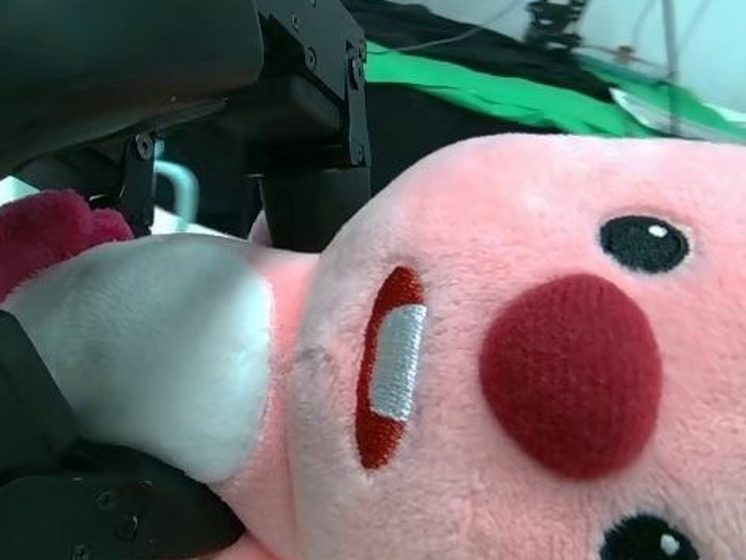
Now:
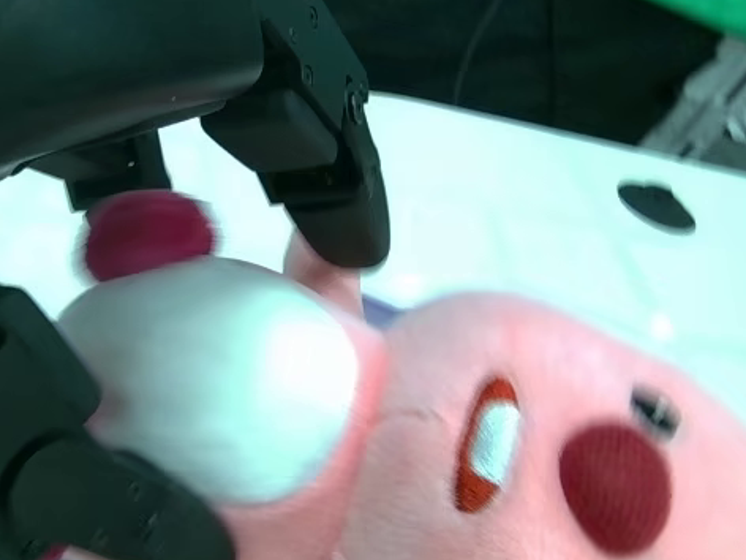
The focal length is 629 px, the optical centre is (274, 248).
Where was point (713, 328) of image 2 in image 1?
out of view
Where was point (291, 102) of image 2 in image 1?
moved
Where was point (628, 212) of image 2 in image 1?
out of view
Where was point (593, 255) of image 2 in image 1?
out of view
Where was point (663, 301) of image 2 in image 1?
out of view
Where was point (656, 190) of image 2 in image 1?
out of view
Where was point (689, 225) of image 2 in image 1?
out of view
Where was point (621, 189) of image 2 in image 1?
out of view
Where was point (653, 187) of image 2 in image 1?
out of view
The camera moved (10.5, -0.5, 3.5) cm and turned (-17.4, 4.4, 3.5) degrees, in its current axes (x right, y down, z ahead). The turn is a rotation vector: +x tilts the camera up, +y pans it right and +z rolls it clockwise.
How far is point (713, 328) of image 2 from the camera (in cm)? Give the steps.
In image 1: out of view, so can't triangulate
Estimated depth ~ 37.2 cm
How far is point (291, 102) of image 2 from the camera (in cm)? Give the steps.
In image 1: it moved, so can't triangulate
Estimated depth ~ 12.0 cm
